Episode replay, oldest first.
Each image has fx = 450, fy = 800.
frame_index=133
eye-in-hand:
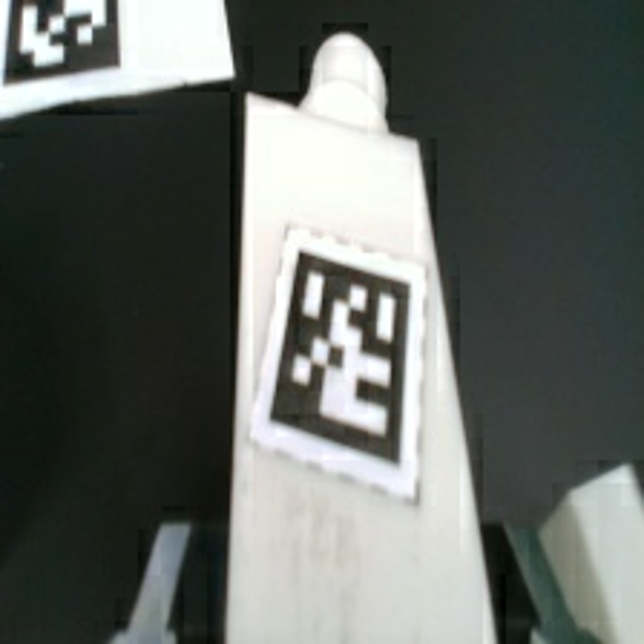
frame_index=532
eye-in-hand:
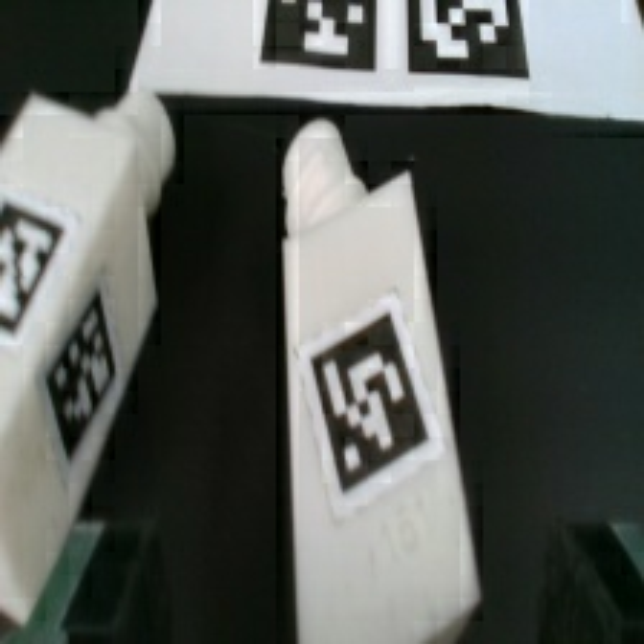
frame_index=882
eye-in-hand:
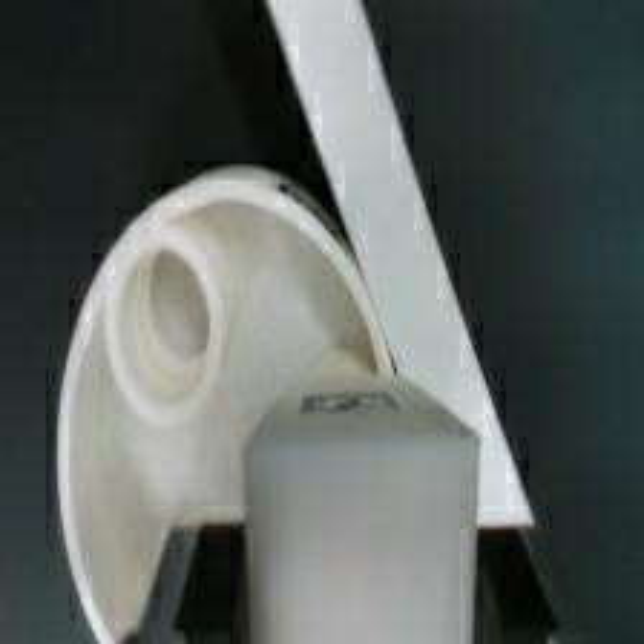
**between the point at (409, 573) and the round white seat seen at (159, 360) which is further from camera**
the round white seat seen at (159, 360)

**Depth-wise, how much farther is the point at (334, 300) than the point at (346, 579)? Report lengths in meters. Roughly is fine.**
0.08 meters

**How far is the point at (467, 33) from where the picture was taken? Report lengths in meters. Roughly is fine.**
0.15 meters

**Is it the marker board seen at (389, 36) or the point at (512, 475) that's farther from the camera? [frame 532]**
the marker board seen at (389, 36)

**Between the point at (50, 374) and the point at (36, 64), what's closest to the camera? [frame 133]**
the point at (50, 374)

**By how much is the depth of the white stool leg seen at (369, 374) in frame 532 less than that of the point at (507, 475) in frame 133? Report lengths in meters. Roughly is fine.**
0.06 meters

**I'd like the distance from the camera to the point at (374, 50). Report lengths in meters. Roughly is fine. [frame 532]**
0.19 meters

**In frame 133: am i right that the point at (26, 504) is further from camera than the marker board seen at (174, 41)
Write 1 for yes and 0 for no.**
0

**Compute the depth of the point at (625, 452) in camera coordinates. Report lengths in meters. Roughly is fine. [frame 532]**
0.13 meters

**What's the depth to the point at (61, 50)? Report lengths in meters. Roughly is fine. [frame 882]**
0.15 meters

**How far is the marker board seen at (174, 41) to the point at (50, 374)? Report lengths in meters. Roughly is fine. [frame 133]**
0.10 meters

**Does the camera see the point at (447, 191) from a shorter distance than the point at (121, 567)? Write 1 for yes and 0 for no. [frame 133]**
0

